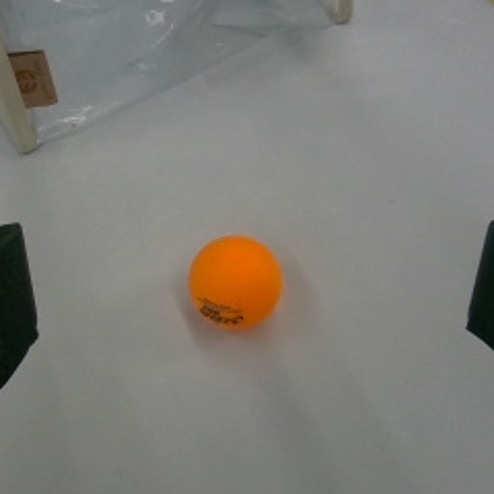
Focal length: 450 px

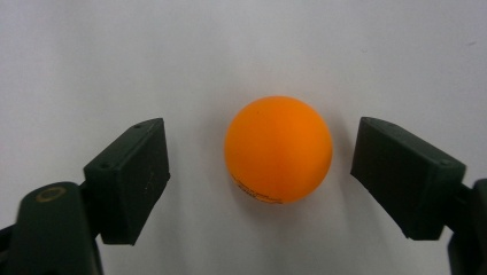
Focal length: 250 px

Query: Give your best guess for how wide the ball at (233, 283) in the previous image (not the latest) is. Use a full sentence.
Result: Width-wise, the ball at (233, 283) in the previous image (not the latest) comes in at 38 mm.
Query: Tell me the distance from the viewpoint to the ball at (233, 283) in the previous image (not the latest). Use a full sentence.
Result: The ball at (233, 283) in the previous image (not the latest) appears at a camera distance of 176 mm.
